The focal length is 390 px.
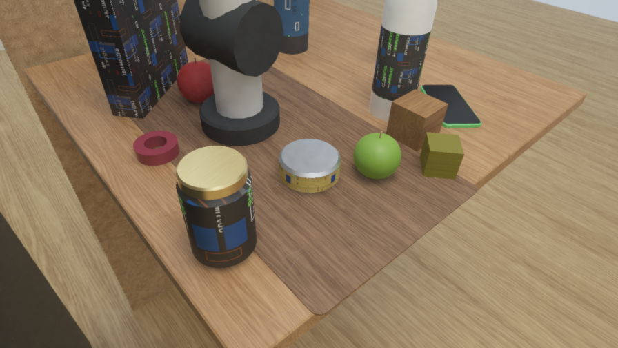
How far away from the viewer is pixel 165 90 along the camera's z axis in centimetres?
71.8

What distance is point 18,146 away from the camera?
2.074m

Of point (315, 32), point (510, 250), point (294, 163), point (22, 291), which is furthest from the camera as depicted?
point (510, 250)

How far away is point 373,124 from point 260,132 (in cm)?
19.6

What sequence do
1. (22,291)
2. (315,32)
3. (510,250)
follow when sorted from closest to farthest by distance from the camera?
1. (22,291)
2. (315,32)
3. (510,250)

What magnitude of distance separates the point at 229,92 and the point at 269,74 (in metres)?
0.238

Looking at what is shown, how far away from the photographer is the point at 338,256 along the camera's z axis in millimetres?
448

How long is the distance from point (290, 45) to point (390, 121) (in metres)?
0.352

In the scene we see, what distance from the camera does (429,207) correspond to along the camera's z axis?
1.684ft

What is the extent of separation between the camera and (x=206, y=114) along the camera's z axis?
23.72 inches

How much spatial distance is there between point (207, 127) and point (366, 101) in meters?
0.294

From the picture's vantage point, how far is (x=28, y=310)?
0.617 metres

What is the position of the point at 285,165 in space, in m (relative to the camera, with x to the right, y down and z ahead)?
(-0.031, -0.011, 0.517)

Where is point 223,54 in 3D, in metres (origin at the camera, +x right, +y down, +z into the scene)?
(-0.112, -0.156, 0.512)

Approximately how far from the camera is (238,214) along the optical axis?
1.265 feet

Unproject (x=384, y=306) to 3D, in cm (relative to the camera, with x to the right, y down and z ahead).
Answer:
(27.4, 48.1, 142.3)

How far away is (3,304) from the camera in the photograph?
0.489 metres

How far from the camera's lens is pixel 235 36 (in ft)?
1.596

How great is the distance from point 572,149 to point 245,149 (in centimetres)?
225.7

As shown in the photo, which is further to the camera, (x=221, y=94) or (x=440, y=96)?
(x=440, y=96)

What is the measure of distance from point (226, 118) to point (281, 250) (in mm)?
244

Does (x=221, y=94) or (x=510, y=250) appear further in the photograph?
(x=510, y=250)
